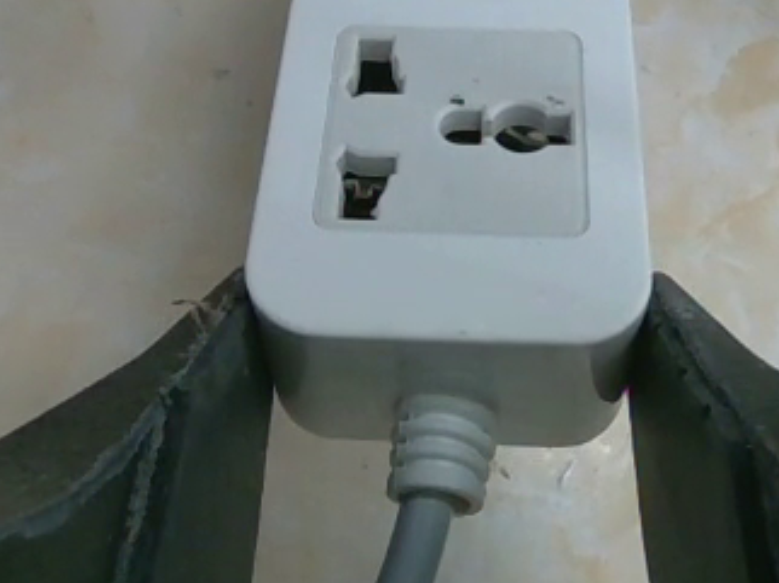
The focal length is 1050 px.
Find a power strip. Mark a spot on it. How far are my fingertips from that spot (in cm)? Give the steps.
Where the fingertips would meet: pixel (452, 298), depth: about 14.9 cm
Power strip: pixel (446, 272), depth: about 12.3 cm
Forward = object depth - fingertip depth = 12.3 - 14.9 = -2.6 cm
Right of the fingertips: about -0.1 cm
Down from the fingertips: about -0.6 cm
Distance = sqrt(forward^2 + right^2 + down^2) = sqrt((-2.6)^2 + (-0.1)^2 + (-0.6)^2) = 2.7 cm
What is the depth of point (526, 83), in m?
0.139
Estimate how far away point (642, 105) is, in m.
0.234
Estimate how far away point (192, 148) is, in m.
0.202
